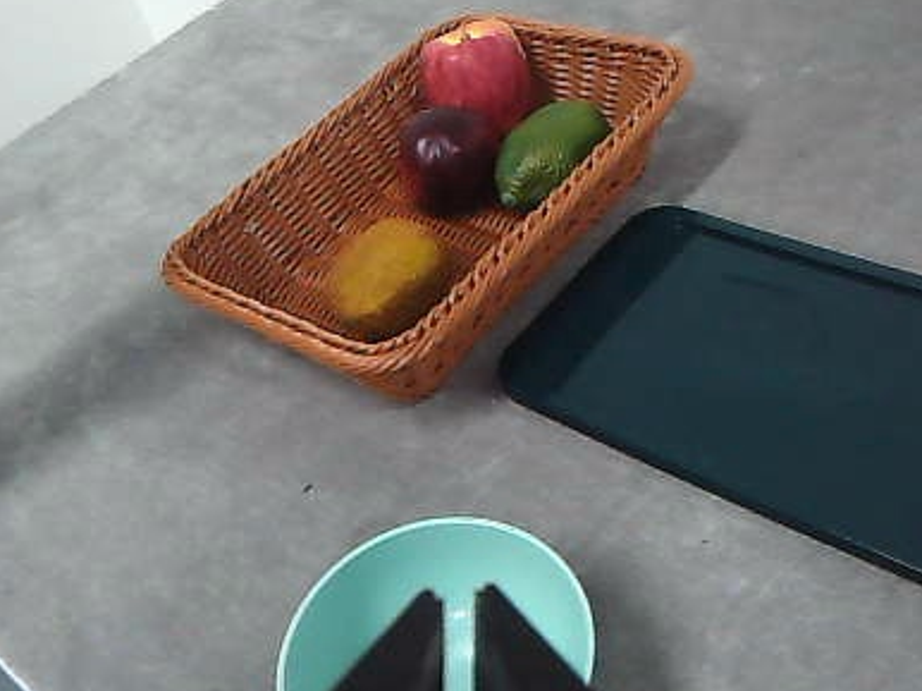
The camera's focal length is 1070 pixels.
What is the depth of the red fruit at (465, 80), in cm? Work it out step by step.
True size ≈ 6.5 cm
Edge pixels: (424, 87), (528, 70)
Size in the image = √((528 - 424)² + (87 - 70)²) = 105 px
Distance from the camera = focal length × true size / size in the image = 1070 × 6.5 / 105 = 66.2 cm
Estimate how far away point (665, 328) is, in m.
0.558
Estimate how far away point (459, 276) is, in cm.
61.4
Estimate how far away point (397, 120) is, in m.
0.686
